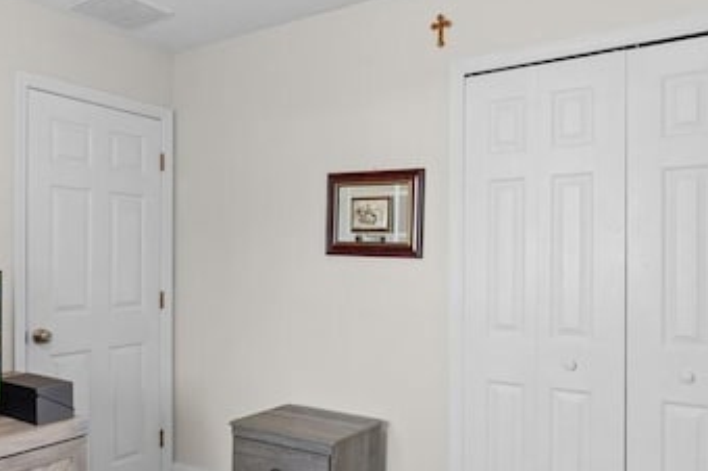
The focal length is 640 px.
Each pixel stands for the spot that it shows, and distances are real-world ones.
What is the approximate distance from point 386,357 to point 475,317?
496mm

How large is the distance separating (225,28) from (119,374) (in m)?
1.95

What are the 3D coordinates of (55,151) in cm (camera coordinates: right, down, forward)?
(-148, -42, 314)

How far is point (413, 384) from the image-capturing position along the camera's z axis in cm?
292

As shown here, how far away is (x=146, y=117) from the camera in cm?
363

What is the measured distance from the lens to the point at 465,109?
2.82 metres

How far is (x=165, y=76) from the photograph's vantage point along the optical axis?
12.4ft

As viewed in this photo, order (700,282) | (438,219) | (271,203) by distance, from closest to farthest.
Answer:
(700,282) < (438,219) < (271,203)

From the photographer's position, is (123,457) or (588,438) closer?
(588,438)

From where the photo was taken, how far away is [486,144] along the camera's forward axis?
276 cm

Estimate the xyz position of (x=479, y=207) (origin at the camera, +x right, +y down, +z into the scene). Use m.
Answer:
(0.53, -0.12, 2.76)

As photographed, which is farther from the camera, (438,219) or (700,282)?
(438,219)

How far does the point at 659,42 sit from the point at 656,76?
0.12 metres

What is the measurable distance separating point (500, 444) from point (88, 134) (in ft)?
8.26

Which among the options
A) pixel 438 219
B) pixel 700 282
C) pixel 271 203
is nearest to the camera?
pixel 700 282

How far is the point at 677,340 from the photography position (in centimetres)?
236

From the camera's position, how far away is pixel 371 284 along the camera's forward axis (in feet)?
10.1

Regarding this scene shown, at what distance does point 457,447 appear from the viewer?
277 centimetres

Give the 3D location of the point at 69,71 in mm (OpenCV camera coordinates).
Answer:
(-1443, -824, 3230)

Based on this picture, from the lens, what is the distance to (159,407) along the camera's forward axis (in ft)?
12.1

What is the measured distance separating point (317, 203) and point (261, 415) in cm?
108

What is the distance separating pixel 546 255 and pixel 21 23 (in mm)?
2615
